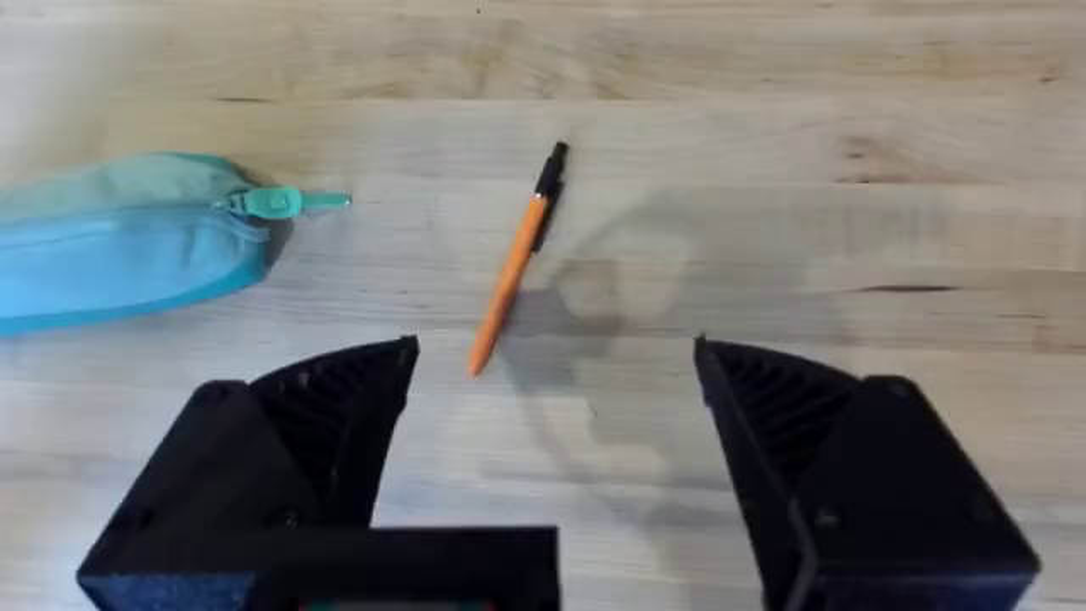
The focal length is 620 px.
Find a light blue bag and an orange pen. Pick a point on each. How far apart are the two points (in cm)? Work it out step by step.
Light blue bag: pixel (129, 238), depth ≈ 31.3 cm
Orange pen: pixel (530, 236), depth ≈ 35.8 cm
Gap across the image ≈ 20.1 cm
Depth gap = 35.8 - 31.3 = 4.5 cm
Distance = sqrt(gap across the image^2 + depth gap^2) = sqrt(20.1^2 + 4.5^2) = 20.6 cm
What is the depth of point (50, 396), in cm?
40.7
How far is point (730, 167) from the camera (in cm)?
35.2
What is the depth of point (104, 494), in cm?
40.8
